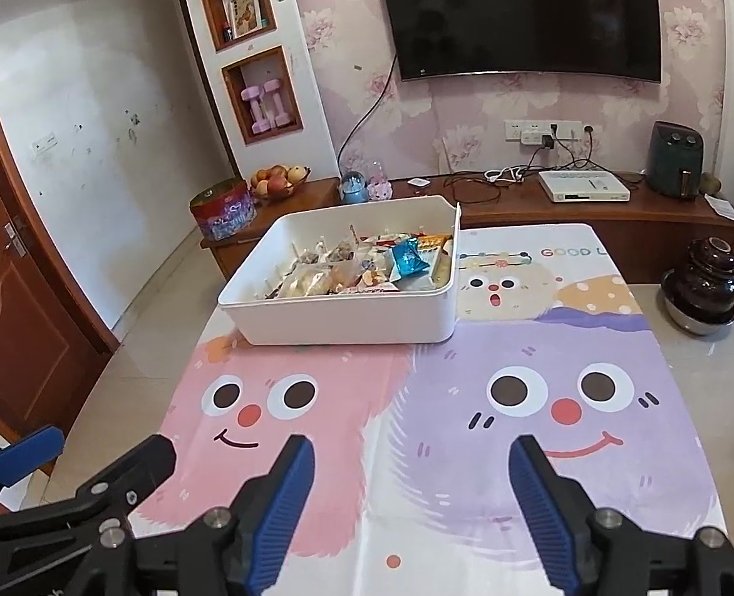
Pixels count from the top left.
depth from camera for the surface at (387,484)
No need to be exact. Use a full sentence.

The surface at (387,484) appears at a camera distance of 13in.

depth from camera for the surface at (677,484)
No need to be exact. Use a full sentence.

The surface at (677,484) appears at a camera distance of 9in.

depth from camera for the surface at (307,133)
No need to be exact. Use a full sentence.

The surface at (307,133) appears at a camera distance of 59in.

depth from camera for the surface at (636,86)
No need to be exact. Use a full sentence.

The surface at (636,86) appears at a camera distance of 44in.

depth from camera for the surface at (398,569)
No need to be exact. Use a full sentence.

The surface at (398,569) appears at a camera distance of 10in.

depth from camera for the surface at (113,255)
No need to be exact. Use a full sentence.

The surface at (113,255) appears at a camera distance of 79in.

